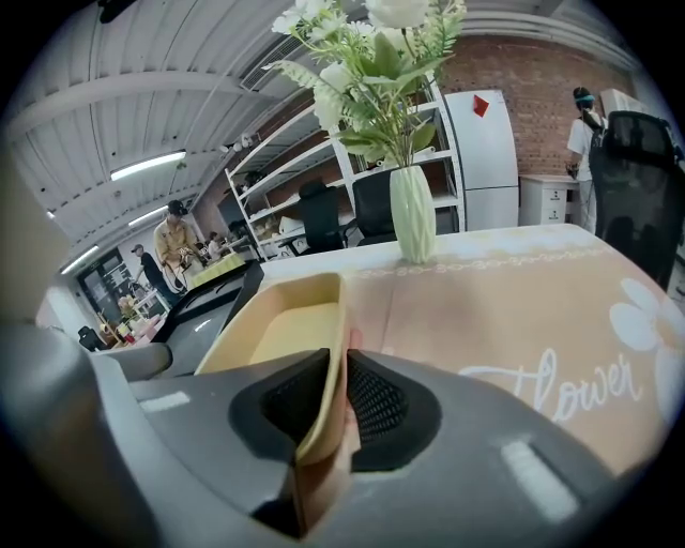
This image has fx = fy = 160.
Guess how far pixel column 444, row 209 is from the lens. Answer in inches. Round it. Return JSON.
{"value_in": 66}
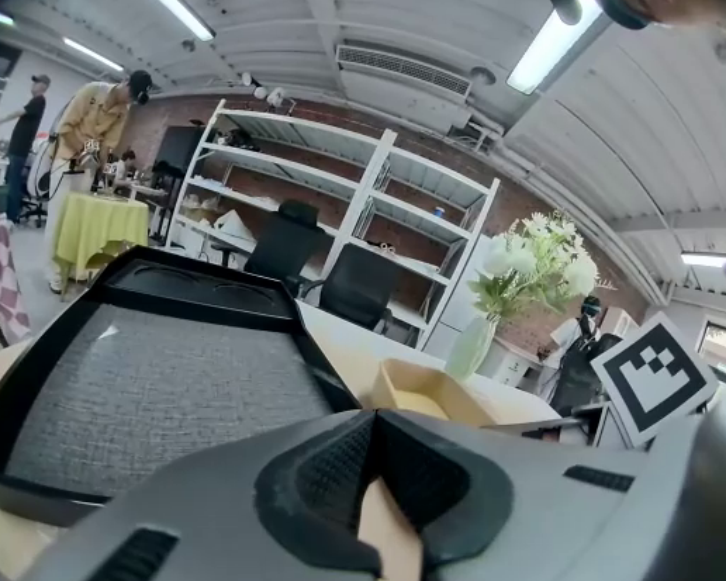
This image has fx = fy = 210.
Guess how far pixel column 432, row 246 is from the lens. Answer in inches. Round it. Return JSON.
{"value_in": 89}
